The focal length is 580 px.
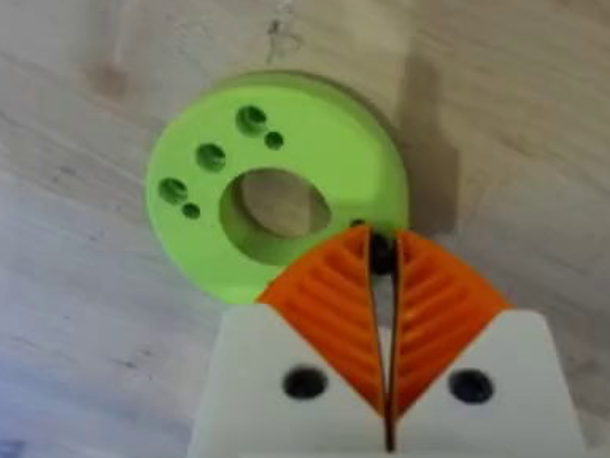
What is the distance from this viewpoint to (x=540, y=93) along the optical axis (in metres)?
0.182

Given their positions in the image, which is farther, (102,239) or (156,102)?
(102,239)

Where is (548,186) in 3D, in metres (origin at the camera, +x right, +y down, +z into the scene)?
(0.086, -0.015, 0.197)

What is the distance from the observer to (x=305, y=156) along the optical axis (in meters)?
0.200

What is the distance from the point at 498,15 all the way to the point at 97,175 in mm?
151

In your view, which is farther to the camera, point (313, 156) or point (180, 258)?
point (180, 258)

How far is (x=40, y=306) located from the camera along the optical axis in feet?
0.859

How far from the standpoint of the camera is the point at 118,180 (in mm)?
224

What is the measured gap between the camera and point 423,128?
0.194 metres

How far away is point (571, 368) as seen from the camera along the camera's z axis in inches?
9.19

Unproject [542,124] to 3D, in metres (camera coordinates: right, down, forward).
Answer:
(0.079, -0.035, 0.187)

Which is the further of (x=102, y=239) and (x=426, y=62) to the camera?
(x=102, y=239)

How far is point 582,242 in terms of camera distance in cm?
20.5

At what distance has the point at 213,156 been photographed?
209 mm

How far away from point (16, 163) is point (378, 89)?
137 millimetres

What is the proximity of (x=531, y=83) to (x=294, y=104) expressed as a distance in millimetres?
77

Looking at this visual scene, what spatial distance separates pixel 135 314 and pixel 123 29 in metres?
0.118

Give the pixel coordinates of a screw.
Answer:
[374,253]
